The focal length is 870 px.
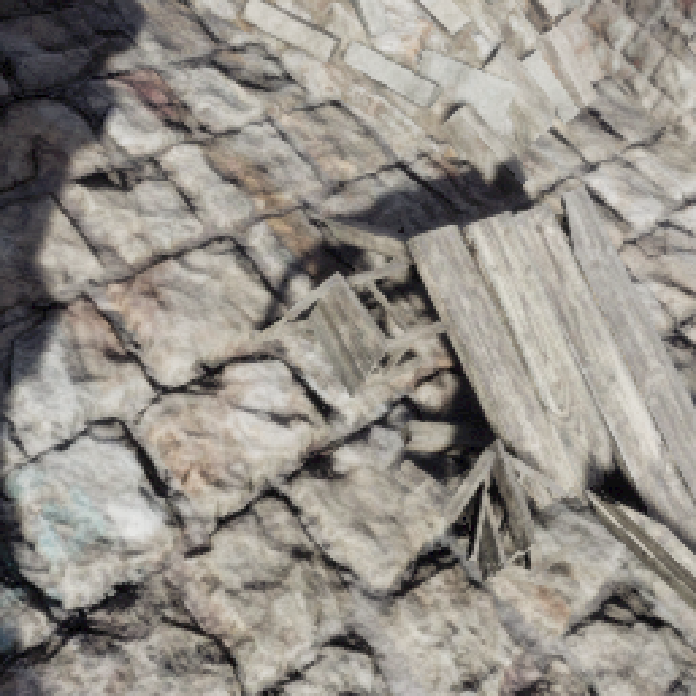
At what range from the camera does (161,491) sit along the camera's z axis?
5026mm

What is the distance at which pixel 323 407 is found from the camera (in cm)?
573

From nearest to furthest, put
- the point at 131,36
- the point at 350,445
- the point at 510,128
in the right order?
the point at 350,445, the point at 131,36, the point at 510,128

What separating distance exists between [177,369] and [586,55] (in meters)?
6.32

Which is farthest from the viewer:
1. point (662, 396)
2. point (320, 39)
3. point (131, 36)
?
point (320, 39)

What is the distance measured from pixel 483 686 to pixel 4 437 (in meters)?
2.92

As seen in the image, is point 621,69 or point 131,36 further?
point 621,69

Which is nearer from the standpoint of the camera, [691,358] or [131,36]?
[131,36]

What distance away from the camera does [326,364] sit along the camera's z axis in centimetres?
593

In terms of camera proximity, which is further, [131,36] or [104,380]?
[131,36]

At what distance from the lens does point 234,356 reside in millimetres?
5695

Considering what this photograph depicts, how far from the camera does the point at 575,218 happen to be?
19.9 ft

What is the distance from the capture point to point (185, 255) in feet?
19.5

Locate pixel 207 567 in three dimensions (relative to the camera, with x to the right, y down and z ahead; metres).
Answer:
(-0.76, 1.11, 4.91)

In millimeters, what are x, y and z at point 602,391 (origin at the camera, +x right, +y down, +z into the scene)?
(1671, 229, 5960)

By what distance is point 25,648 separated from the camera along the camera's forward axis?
4.38m

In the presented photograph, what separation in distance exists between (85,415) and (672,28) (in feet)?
24.1

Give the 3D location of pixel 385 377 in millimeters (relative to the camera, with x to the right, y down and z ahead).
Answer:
(246, 150, 5950)

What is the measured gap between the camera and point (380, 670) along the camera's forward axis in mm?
4989

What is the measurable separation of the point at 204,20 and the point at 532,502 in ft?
15.8

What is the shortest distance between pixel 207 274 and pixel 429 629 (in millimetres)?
2568

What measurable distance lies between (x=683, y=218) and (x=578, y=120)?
4.71 feet

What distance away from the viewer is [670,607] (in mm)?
5912
